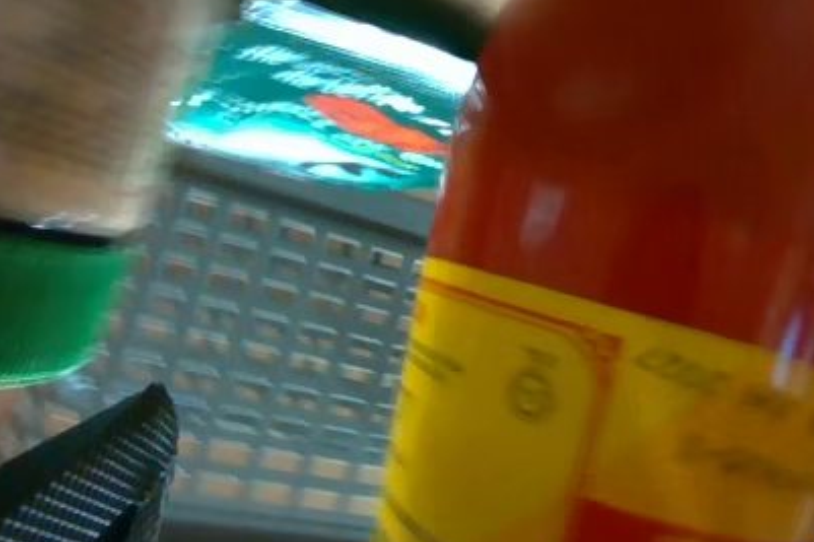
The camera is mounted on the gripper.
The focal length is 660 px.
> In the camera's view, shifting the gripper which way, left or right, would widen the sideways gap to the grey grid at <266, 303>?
right
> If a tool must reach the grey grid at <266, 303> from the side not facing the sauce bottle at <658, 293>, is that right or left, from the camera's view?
left
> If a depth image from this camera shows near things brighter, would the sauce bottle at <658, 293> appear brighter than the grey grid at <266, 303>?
yes
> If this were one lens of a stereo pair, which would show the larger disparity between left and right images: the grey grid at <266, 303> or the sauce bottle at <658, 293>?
the sauce bottle
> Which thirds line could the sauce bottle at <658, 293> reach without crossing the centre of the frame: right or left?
right
